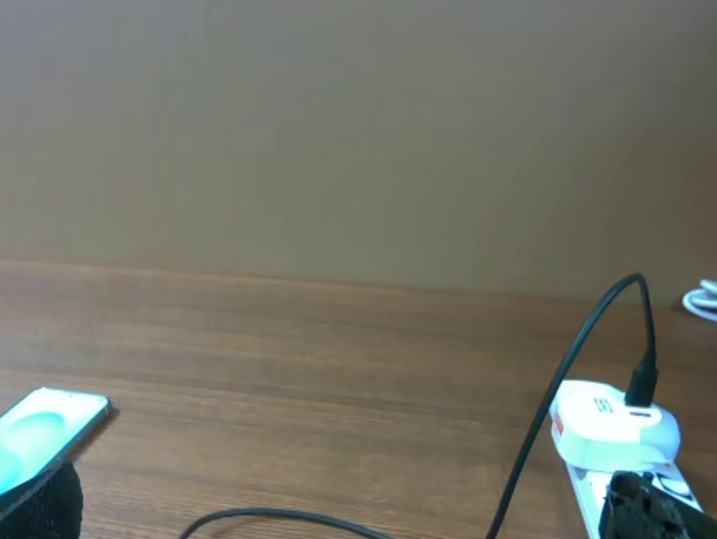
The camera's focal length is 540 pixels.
Input: I need the distance between the fingertips and the phone at (35,433). In centimetres, please.
Output: ~35.8 cm.
